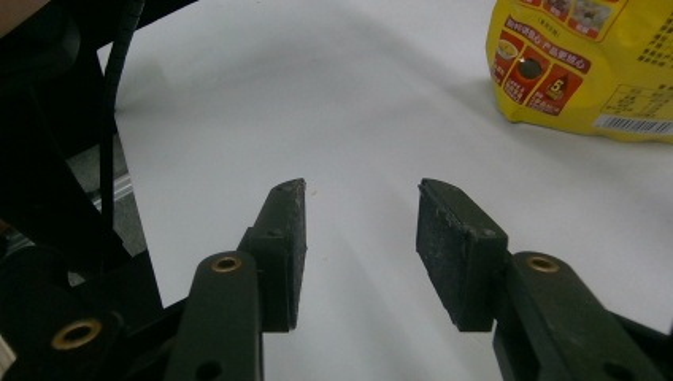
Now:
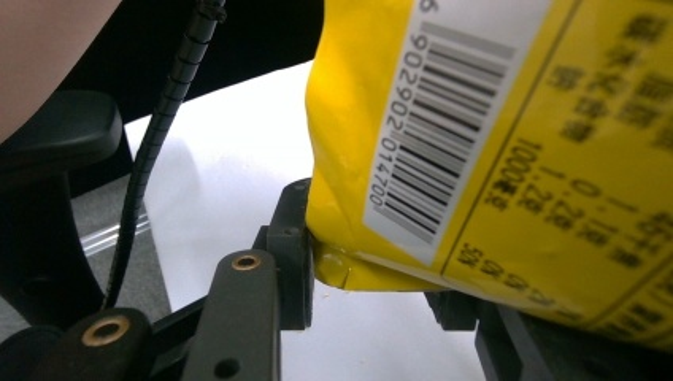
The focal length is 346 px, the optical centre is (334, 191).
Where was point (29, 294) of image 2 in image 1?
[32, 221]
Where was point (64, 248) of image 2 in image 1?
[54, 175]
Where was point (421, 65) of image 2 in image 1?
out of view
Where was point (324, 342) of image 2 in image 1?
hidden
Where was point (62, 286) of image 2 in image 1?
[62, 213]
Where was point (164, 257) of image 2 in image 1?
[140, 174]
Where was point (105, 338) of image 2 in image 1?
on the gripper
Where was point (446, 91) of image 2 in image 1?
out of view
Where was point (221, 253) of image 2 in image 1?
[195, 165]
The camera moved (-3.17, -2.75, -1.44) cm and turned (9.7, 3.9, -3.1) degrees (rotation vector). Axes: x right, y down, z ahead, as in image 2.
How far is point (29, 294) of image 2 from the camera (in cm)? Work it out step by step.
Same point in image 1: (32, 221)
Lens distortion: small
Without the rotation = (32, 221) rotated by (-9.7, -3.9, 3.1) degrees = (-24, 267)
Shift in x = -24 − 29 = -53 px
Pixels from centre = -24 − 334 = -358 px
Depth = (focal length × move right − pixels from centre × move ahead) / shift = (346 × (-3.17) − (-358) × (-1.44)) / (-53) = (-1096.82 − 515.52) / (-53) = -1612.34 / (-53) = 30.4 cm
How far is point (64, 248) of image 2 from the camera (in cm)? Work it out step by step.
Same point in image 1: (54, 175)
Lens distortion: small
Without the rotation = (54, 175) rotated by (-9.7, -3.9, 3.1) degrees = (12, 218)
Shift in x = 12 − 64 = -52 px
Pixels from centre = 12 − 334 = -322 px
Depth = (focal length × move right − pixels from centre × move ahead) / shift = (346 × (-3.17) − (-322) × (-1.44)) / (-52) = (-1096.82 − 463.68) / (-52) = -1560.5 / (-52) = 30.0 cm
